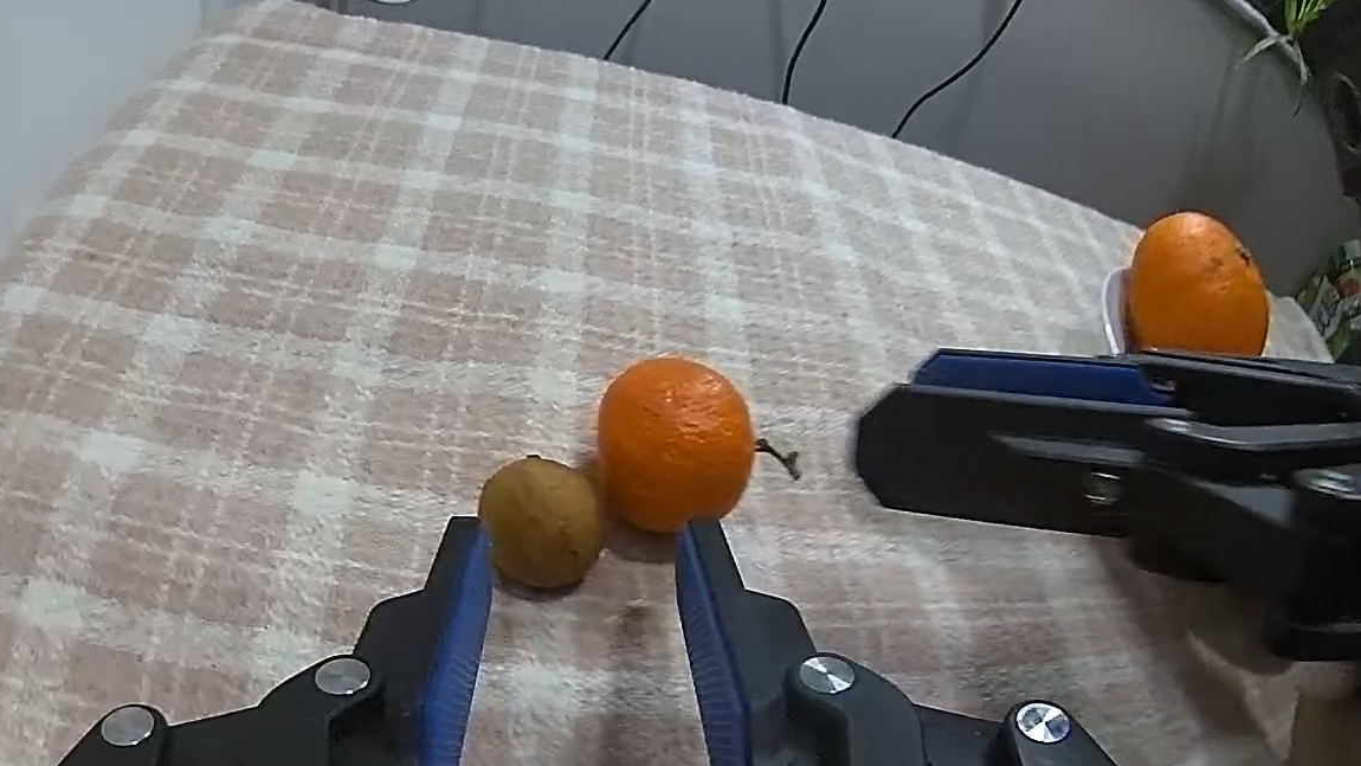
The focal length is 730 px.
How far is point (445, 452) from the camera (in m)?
0.16
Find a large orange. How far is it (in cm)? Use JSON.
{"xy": [1198, 300], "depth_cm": 19.6}
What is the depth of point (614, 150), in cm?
26.2
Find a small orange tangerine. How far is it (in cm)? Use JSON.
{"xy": [675, 444], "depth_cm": 14.0}
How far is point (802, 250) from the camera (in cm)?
24.4
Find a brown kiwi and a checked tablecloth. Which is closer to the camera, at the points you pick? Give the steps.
Brown kiwi: at (541, 521), depth ≈ 13.2 cm
Checked tablecloth: at (316, 300), depth ≈ 18.1 cm
Compare the depths: 13.2 < 18.1
Answer: brown kiwi
